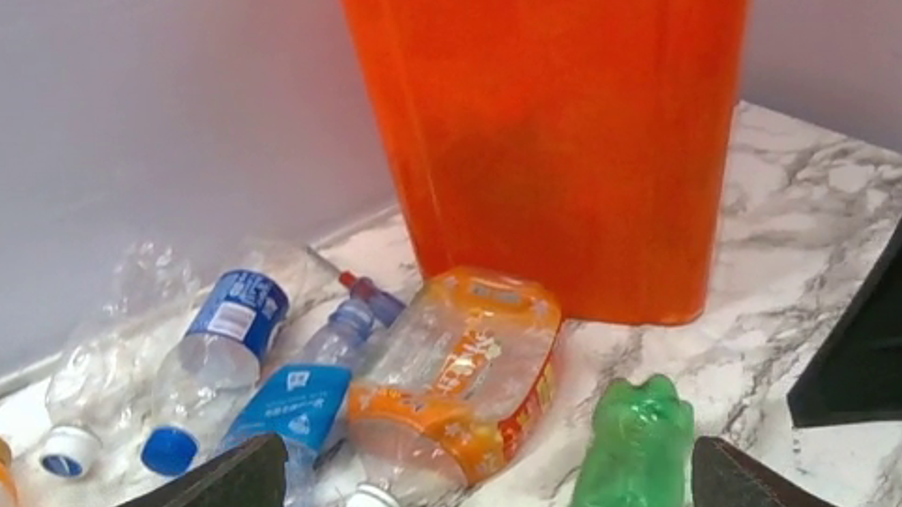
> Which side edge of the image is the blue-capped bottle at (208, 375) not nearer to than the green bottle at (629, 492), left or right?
right
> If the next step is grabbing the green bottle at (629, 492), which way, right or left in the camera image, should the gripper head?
right
